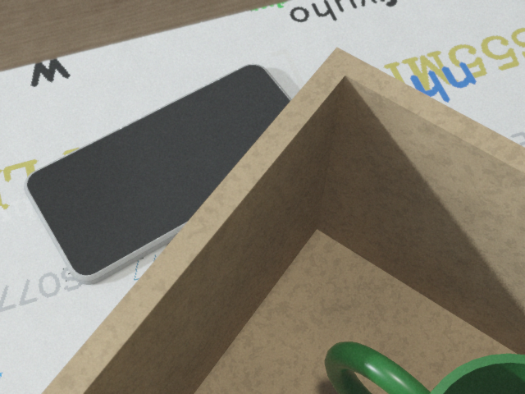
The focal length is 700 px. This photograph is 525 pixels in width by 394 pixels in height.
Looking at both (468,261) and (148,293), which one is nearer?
(148,293)

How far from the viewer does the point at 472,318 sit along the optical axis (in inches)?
12.27

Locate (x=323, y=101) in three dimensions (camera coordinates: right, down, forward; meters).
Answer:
(0.020, -0.032, 0.231)

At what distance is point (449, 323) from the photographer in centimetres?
31.7

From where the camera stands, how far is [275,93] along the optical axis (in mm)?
372

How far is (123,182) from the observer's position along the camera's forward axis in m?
0.344

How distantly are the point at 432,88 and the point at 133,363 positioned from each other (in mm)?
247

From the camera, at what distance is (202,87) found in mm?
373

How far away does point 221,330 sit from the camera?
11.04 inches

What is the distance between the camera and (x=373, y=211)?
0.962ft

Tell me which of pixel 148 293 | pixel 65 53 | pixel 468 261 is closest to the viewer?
pixel 148 293

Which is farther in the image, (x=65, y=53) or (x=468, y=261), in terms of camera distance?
(x=65, y=53)

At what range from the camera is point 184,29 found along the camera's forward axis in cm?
40.3

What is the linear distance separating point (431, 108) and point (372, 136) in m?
0.029

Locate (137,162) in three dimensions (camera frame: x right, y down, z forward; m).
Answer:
(-0.063, -0.017, 0.350)

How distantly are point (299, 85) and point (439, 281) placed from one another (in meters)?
0.139

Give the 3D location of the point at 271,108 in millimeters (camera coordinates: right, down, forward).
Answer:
(5, -46, 367)

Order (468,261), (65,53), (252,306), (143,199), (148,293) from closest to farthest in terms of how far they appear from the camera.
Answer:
(148,293) < (468,261) < (252,306) < (143,199) < (65,53)

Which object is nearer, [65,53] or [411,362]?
[411,362]

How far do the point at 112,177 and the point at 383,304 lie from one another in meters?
0.144

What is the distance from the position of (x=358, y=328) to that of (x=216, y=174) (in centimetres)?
10.2

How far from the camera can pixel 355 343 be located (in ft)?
0.807

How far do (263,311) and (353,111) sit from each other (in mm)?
112
